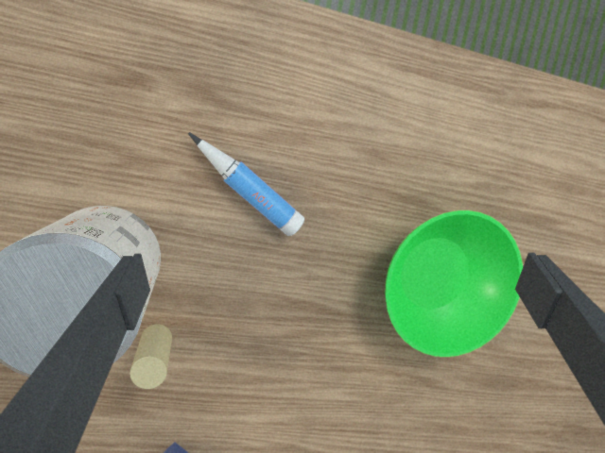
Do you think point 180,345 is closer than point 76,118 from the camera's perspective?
No

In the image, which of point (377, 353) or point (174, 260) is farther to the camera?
point (377, 353)

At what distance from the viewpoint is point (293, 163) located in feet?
1.081

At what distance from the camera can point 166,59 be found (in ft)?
0.979

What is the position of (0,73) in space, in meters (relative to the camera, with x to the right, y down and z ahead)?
(-0.191, -0.097, 0.278)

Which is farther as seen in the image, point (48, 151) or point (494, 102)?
point (494, 102)

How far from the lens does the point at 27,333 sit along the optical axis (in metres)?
0.205

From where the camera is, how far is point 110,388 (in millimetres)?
328

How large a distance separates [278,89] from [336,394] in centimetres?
25.1

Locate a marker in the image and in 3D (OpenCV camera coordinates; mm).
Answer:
(252, 189), at (-35, -26, 308)

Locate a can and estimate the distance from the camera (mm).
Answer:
(65, 278), 204 mm

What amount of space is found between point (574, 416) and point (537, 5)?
3.047ft

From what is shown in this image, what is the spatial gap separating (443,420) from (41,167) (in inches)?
15.21

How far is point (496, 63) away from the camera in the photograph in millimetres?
352

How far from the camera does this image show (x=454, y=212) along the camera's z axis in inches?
12.80

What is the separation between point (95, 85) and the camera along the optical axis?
0.292m

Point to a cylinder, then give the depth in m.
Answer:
[151,357], 0.277 m

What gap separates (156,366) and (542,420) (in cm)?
36.9

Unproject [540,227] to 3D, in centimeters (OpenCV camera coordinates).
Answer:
(20.9, 0.1, 38.8)

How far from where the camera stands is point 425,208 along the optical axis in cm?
36.0

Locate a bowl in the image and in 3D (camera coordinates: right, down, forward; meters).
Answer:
[453, 283], at (0.128, 0.048, 0.373)
